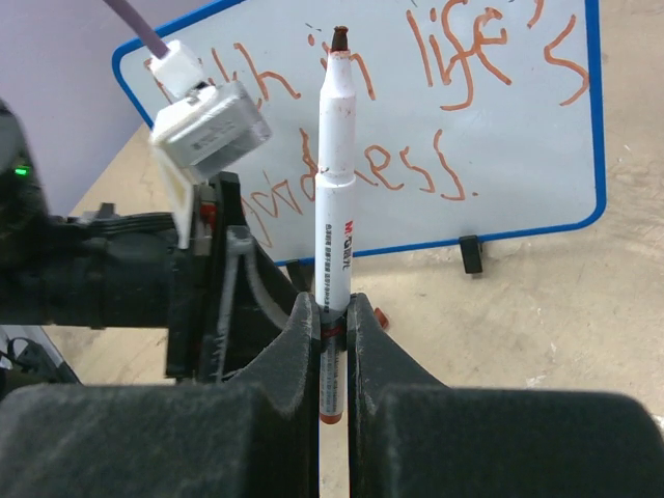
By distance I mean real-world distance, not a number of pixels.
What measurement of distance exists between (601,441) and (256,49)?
0.958 feet

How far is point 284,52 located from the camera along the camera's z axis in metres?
0.277

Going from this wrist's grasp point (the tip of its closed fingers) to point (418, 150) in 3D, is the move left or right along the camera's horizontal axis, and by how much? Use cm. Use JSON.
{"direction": "right", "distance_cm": 5.7}

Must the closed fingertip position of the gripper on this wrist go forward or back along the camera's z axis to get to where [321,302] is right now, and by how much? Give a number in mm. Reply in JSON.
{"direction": "back", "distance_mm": 26}

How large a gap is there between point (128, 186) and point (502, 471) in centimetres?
69.6

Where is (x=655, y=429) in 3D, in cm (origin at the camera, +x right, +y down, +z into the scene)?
(2.4, 1.4, 3.3)

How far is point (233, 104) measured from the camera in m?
0.187

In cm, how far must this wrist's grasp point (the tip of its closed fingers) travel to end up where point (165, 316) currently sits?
11.7

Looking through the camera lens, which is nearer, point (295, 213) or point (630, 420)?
point (630, 420)

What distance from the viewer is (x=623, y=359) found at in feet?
0.904

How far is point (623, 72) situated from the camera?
1.222 ft

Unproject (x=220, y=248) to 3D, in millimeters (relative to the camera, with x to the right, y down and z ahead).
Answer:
(-55, 0, 224)

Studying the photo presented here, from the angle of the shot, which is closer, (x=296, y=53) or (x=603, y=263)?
(x=296, y=53)

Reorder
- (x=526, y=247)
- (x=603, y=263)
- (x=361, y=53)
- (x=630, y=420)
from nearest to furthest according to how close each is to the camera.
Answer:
(x=630, y=420) → (x=361, y=53) → (x=603, y=263) → (x=526, y=247)

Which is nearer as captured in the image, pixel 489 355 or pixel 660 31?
pixel 489 355

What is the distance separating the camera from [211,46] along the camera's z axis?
0.287 m

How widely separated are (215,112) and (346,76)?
106 mm

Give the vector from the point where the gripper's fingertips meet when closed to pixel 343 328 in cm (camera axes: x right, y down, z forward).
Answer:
(0.2, -0.7, -2.5)

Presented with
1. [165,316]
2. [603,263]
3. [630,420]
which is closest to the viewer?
[630,420]

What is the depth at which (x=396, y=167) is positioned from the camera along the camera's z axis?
31.2 cm

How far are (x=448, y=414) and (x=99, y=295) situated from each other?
217 mm

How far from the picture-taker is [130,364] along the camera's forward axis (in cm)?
47.3

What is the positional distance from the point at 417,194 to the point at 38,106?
58.6 centimetres

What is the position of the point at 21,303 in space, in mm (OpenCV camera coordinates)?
(-142, 25, 206)

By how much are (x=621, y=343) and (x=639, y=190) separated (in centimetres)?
11.7

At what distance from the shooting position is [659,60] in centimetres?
36.2

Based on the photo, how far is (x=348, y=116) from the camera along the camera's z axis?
0.099 m
